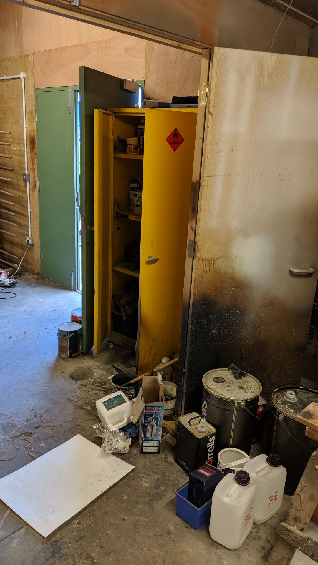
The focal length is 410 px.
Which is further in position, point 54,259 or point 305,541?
point 54,259

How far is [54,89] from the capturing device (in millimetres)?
4254

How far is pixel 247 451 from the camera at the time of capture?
2252 millimetres

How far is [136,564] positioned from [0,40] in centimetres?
556

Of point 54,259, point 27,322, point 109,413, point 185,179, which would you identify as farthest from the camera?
point 54,259

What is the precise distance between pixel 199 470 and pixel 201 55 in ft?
6.56

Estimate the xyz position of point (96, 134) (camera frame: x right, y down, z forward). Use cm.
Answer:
(-42, -100, 278)

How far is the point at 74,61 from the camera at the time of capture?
13.2 feet

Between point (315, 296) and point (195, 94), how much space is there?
67.9 inches

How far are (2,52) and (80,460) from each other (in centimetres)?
487

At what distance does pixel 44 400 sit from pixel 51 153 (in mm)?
2826

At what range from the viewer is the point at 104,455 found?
2.28 m

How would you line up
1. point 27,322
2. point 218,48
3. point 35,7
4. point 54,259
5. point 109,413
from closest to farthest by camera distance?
point 35,7, point 218,48, point 109,413, point 27,322, point 54,259

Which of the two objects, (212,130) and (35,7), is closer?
(35,7)

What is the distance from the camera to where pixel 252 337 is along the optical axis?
250 cm

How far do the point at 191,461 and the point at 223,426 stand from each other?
9.6 inches

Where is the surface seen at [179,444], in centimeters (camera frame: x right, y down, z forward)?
(11, 87, 221)

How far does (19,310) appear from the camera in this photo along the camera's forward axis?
4.15m

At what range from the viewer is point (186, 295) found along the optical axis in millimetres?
2311

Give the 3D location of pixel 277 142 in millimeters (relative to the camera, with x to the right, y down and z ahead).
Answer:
(627, -744, 2189)

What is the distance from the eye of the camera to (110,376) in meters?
3.01

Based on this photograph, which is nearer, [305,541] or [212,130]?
[305,541]

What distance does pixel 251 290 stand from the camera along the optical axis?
240 centimetres
